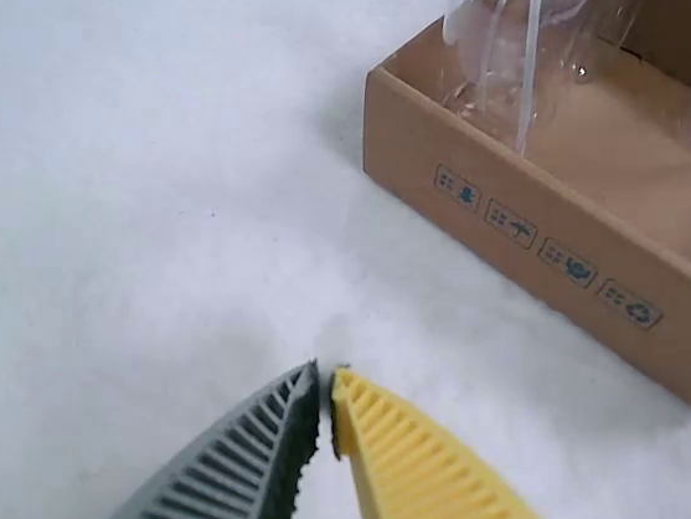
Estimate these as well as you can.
The segment joining the box near <546, 236> and pixel <335, 347> has a length of 7.5 cm.
The estimated depth of the box near <546, 236> from the camera is 17.0 cm.
Looking through the camera, pixel <350, 170> is about 22.5 cm away.
The actual distance between pixel <521, 477> and pixel <427, 276> is close to 7.2 cm.
Measured from the camera, the farther of pixel <427, 276> and pixel <521, 477> is pixel <427, 276>.
Seen from the camera, pixel <506, 350> lies at a depth of 18.6 cm.
